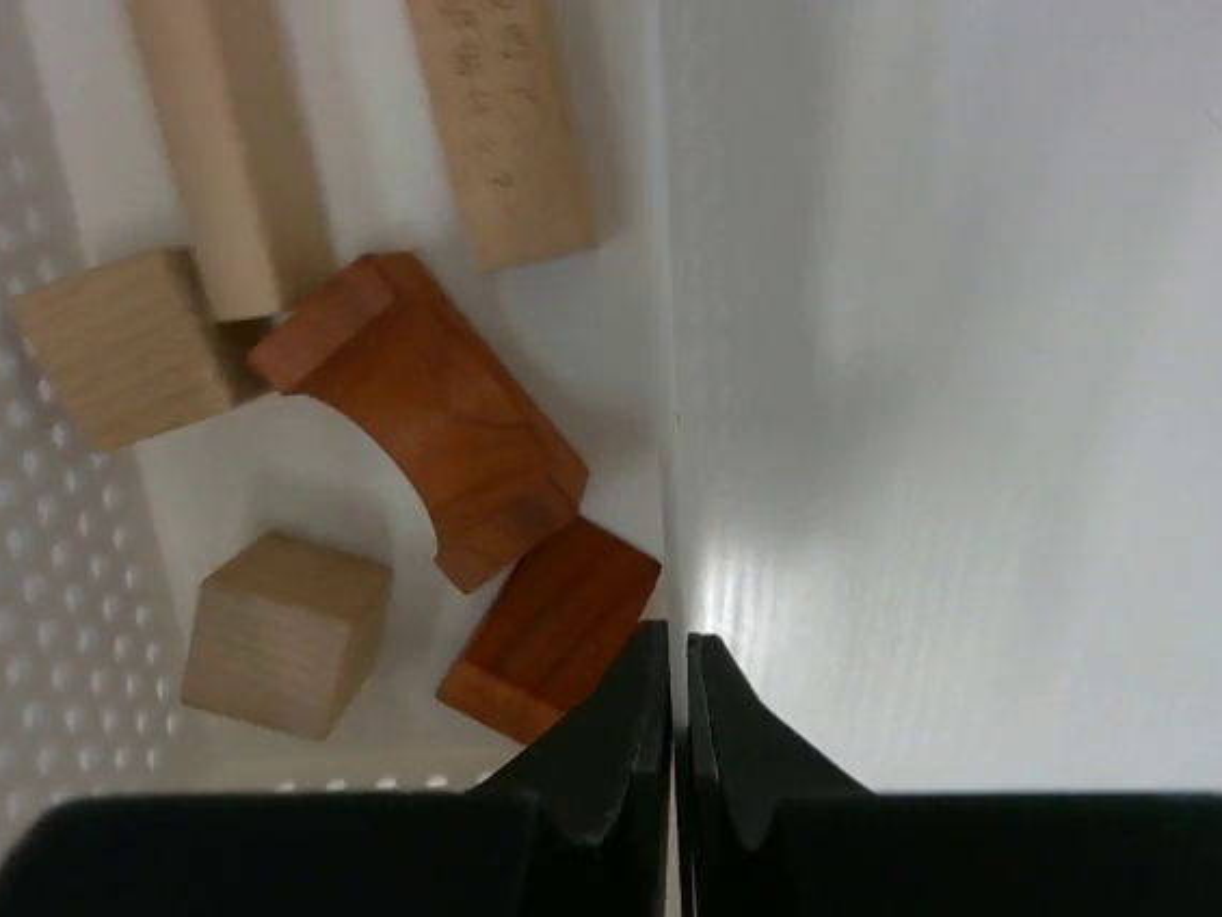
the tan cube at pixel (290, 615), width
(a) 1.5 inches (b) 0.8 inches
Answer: a
